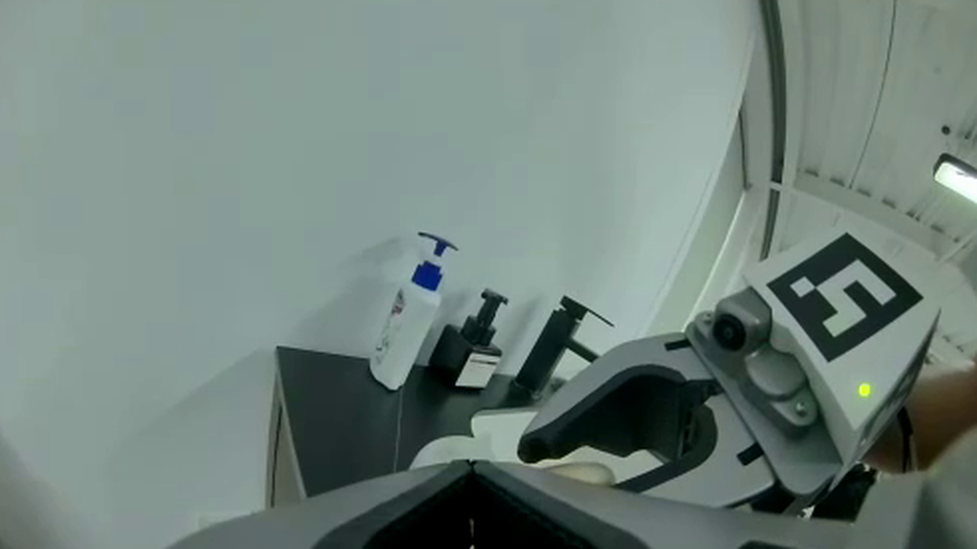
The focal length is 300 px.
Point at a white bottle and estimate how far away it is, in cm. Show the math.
Location: (416, 303)
Endpoints: (384, 385), (442, 238)
Size in pixels = sqrt((442 - 384)^2 + (385 - 238)^2) = 158 px
Physical size: about 17.0 cm
Depth = focal length * physical size / size in pixels = 300 * 17.0 / 158 = 32.3 cm
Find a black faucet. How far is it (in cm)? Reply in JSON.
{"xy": [554, 341], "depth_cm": 49.2}
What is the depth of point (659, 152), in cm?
55.8
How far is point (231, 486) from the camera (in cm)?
32.1
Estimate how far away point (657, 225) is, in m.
0.689
